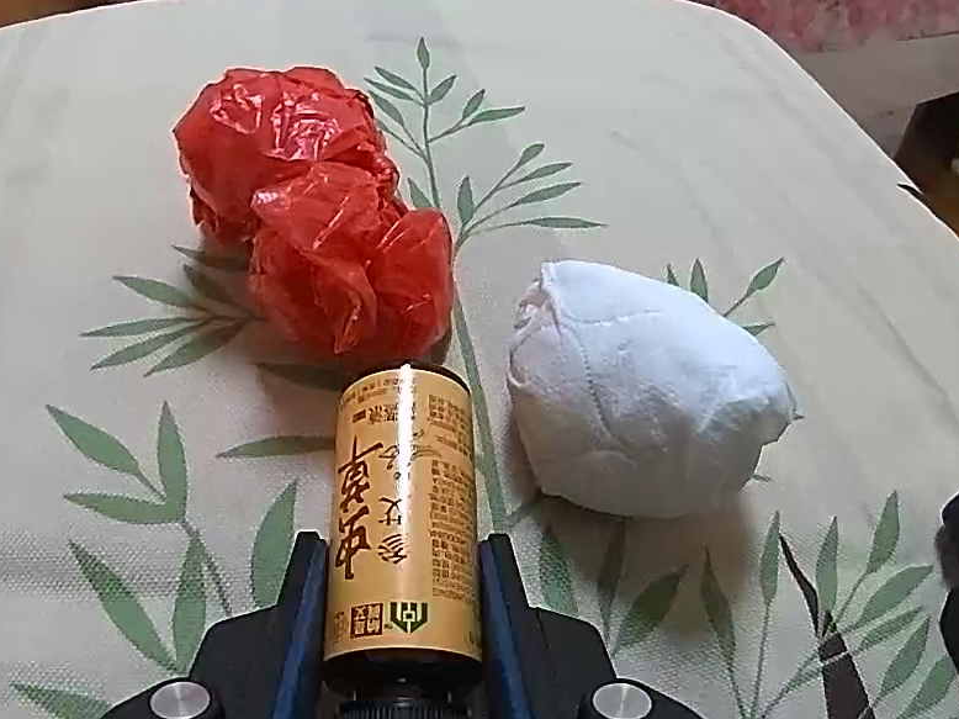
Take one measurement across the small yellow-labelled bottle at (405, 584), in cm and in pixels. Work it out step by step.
Actual span: about 2.1 cm
Edges: (329, 584), (476, 584)
Apparent span = 476 - 329 = 147 px
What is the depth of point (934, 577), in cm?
13.4
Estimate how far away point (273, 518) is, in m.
0.136
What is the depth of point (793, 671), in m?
0.121
